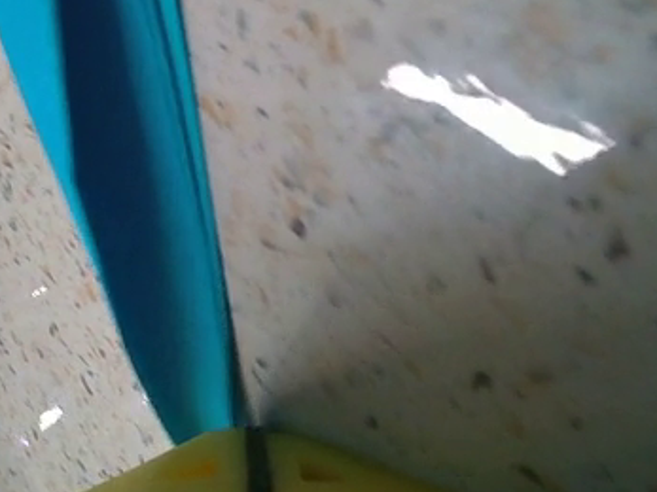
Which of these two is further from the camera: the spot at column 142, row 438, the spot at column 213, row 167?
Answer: spot at column 142, row 438
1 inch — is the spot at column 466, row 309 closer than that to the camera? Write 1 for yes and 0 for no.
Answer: 0
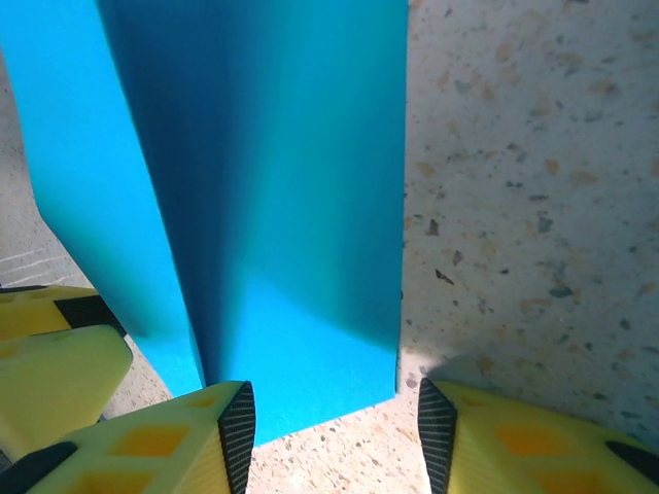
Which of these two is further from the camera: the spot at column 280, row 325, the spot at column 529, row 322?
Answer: spot at column 280, row 325
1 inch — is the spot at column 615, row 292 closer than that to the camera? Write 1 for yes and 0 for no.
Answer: 0
